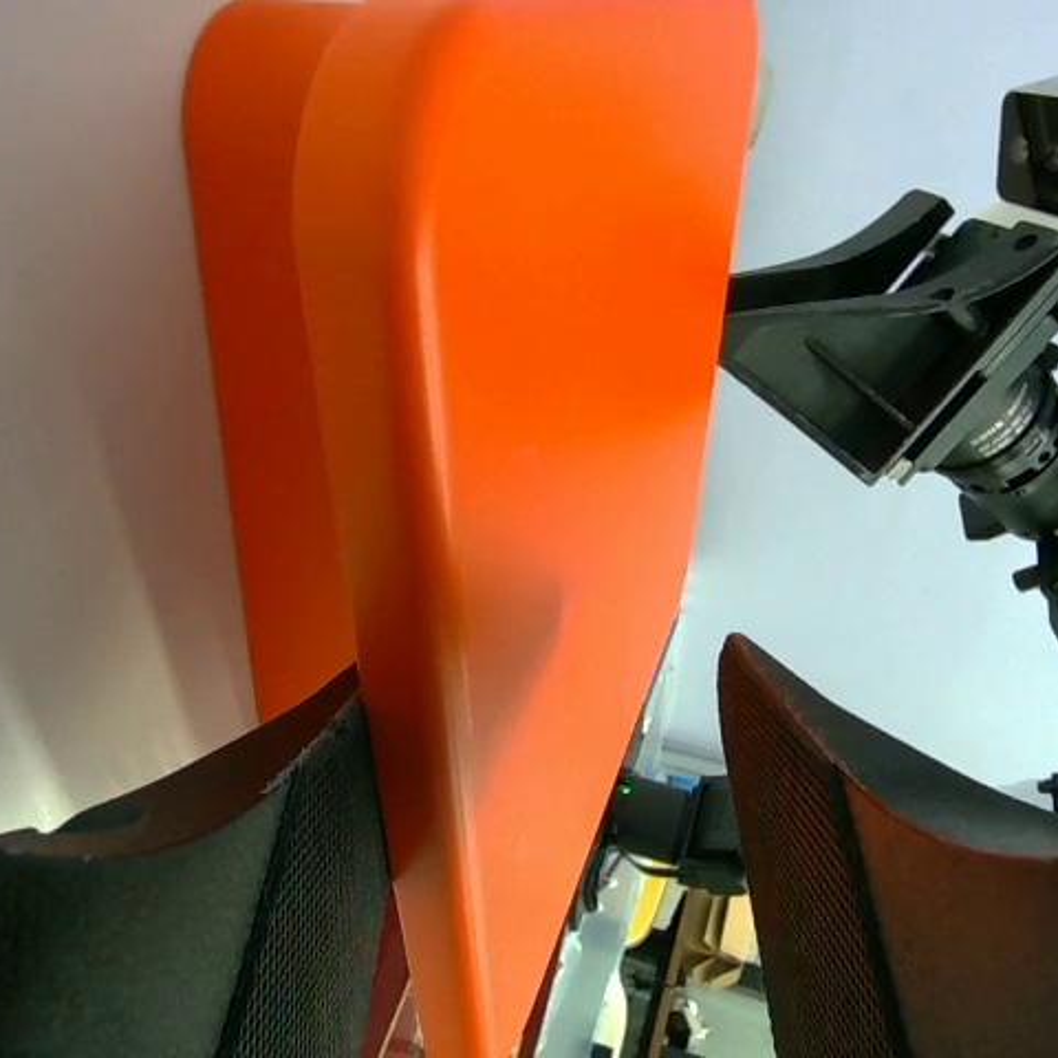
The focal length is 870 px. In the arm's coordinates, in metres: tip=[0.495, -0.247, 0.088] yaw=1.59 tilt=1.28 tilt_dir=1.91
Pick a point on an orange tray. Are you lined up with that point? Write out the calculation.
Orange tray: pixel (466, 203)
Where the gripper would land if it went straight down: (317, 590)
Offset right in the picture ~ -0.031 m (as if seen from straight overhead; perspective puts the point's pixel right of the landing spot)
Offset up in the picture ~ 0.078 m
Picture right, in the arm's axes = (cos(yaw), sin(yaw)) = (cos(1.59), sin(1.59)) = (-0.019, 1.000)
Picture up, in the arm's axes = (-sin(yaw), cos(yaw)) = (-1.000, -0.019)
Move = offset right * picture right + offset up * picture up = -0.031 * (-0.019, 1.000) + 0.078 * (-1.000, -0.019) = (-0.077, -0.032) m
Goal = tip + move = (0.495, -0.247) + (-0.077, -0.032) = (0.418, -0.279) m
Distance to move = sqrt((-0.077)**2 + (-0.032)**2) = 0.083 m
Lined up (within 0.02 m)? 0.083 >= 0.02, so no
